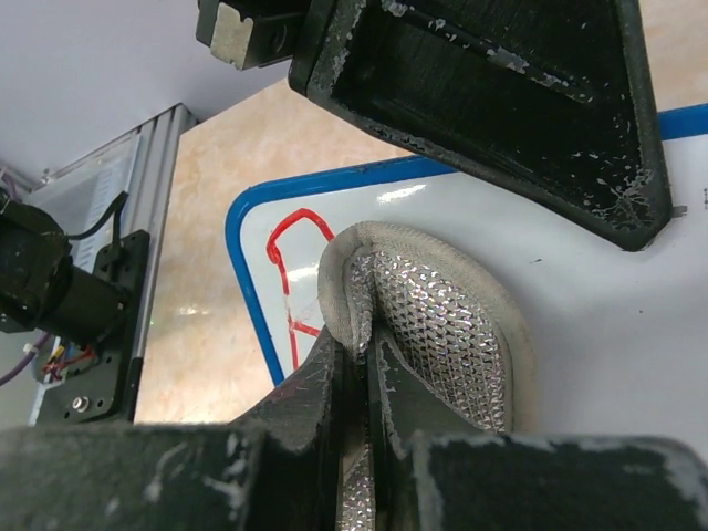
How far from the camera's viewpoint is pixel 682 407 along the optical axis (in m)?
0.12

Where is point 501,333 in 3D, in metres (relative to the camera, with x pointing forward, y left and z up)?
(0.127, -0.040, -0.018)

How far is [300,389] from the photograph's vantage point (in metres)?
0.09

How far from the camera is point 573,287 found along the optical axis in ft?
0.41

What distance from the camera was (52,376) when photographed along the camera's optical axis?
46.8 centimetres

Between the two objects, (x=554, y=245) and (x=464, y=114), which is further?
(x=554, y=245)

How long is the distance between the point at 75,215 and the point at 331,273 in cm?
60.6

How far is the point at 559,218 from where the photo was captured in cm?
12.2

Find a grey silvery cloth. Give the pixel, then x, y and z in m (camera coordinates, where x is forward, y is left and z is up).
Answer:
(435,321), at (0.129, -0.022, -0.015)

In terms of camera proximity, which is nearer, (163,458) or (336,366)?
(163,458)

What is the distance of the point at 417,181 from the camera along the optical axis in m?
0.13

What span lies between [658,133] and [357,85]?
6.1 cm

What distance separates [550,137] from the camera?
0.10 meters

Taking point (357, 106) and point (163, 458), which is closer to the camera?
point (163, 458)

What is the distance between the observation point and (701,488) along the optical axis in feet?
0.10

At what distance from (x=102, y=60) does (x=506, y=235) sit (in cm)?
61.8

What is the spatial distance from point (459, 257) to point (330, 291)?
3.6cm

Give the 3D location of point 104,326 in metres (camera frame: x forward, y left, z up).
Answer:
(0.441, 0.226, -0.056)
